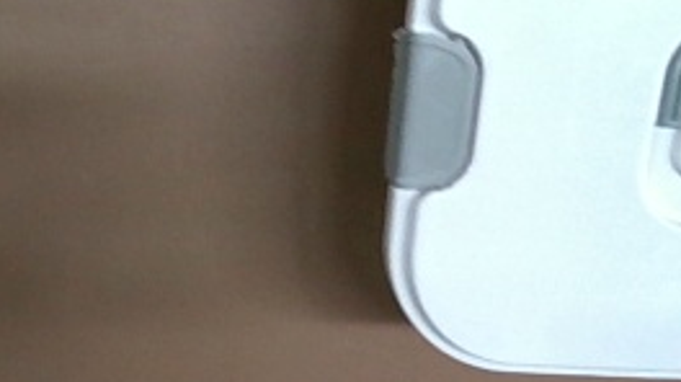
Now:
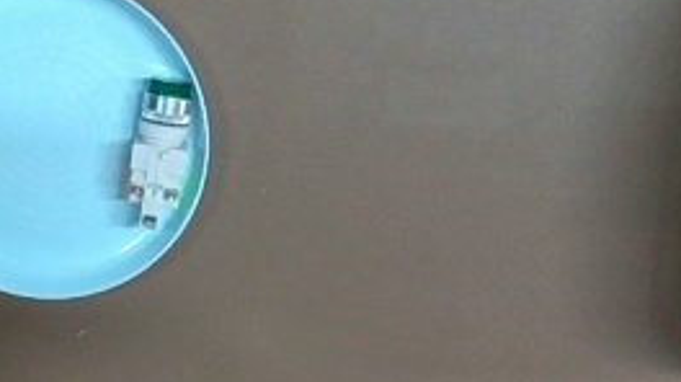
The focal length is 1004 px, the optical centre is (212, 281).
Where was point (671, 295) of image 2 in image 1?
[317, 242]
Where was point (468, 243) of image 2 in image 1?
[103, 190]
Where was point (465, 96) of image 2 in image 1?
[83, 39]
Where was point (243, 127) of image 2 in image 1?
out of view
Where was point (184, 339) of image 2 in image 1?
out of view
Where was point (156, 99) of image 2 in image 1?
out of view
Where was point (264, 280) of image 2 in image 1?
out of view
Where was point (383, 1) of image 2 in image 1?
out of view
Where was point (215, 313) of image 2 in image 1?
out of view
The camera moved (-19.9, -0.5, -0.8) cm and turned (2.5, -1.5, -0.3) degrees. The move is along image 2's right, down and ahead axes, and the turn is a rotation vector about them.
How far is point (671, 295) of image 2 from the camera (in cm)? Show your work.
Match in image 1: (317, 242)
Lens distortion: small
Corrected for the turn = (317, 242) rotated by (-2.5, 1.5, 0.3) degrees = (344, 286)
Parallax in x = 344 - 671 = -327 px
Pixels from centre = 344 - 212 = 132 px
Depth = (focal length * move right - pixels from centre * move ahead) / parallax = (1004 * (-19.9) - 132 * (-0.8)) / (-327) = (-19979.6 - (-105.6)) / (-327) = -19874 / (-327) = 60.8 cm
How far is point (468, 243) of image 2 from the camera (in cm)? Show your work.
Match in image 1: (103, 190)
Lens distortion: small
Corrected for the turn = (103, 190) rotated by (-2.5, 1.5, 0.3) degrees = (130, 234)
Parallax in x = 130 - 468 = -338 px
Pixels from centre = 130 - 212 = -82 px
Depth = (focal length * move right - pixels from centre * move ahead) / parallax = (1004 * (-19.9) - (-82) * (-0.8)) / (-338) = (-19979.6 - 65.6) / (-338) = -20045.2 / (-338) = 59.3 cm
